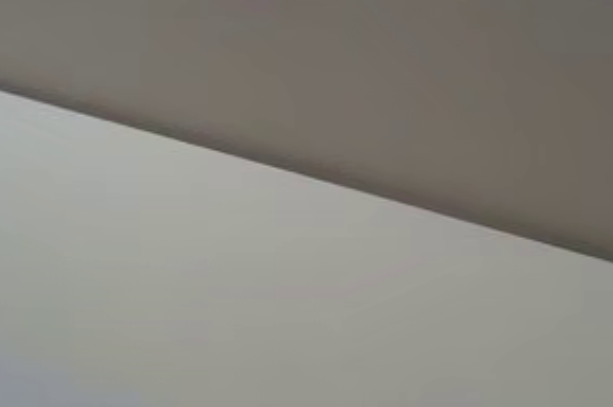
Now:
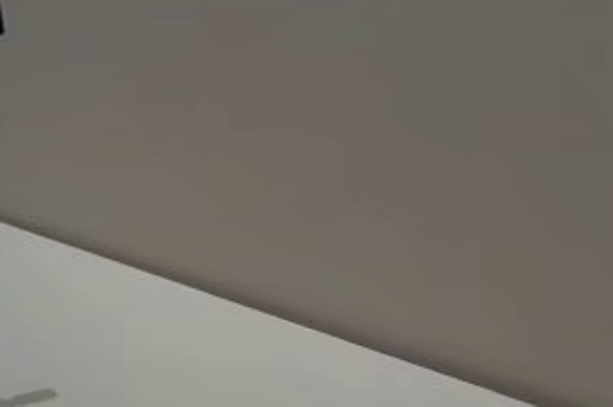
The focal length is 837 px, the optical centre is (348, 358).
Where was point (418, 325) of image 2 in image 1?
[166, 88]
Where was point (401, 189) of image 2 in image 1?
out of view
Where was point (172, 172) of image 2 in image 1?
out of view
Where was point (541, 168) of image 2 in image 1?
out of view
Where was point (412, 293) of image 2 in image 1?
[155, 52]
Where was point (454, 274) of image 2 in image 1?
[194, 26]
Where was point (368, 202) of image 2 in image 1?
out of view
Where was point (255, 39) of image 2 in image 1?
out of view
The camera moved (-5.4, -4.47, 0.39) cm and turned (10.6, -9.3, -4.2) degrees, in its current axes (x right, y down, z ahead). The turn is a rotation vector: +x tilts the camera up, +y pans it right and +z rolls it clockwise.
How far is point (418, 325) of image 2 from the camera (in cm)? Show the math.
In image 1: (166, 88)
Lens distortion: small
With the camera's turn undone = (166, 88) rotated by (-10.6, 9.3, 4.2) degrees = (323, 248)
Parallax in x = 323 − 418 = -95 px
Pixels from centre = 323 − 348 = -25 px
Depth = (focal length × move right − pixels from centre × move ahead) ÷ parallax = (837 × (-5.4) − (-25) × 0.39) ÷ (-95) = (-4519.8 − (-9.75)) ÷ (-95) = -4510.05 ÷ (-95) = 47.5 cm
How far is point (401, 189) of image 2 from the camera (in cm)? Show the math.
In image 1: out of view, so can't triangulate
Depth by eye ≈ 43.8 cm
